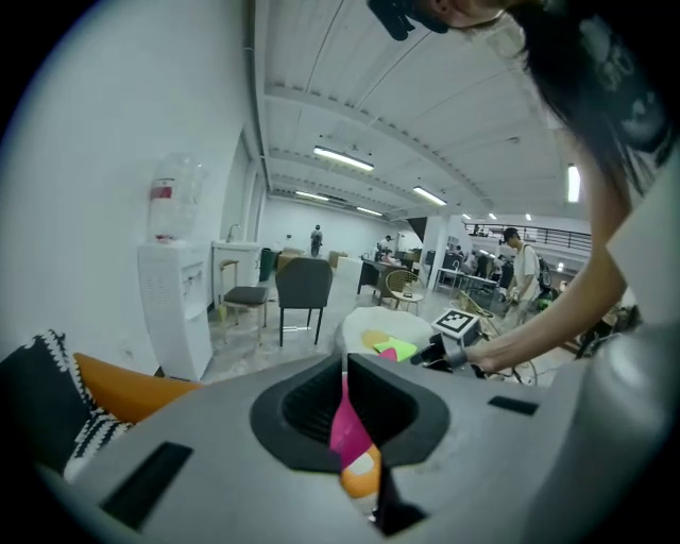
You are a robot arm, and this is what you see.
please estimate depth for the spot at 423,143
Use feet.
6.9
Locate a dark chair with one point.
303,287
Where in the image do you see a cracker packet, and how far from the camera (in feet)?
not in frame
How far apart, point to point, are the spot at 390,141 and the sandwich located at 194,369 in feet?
not in this picture
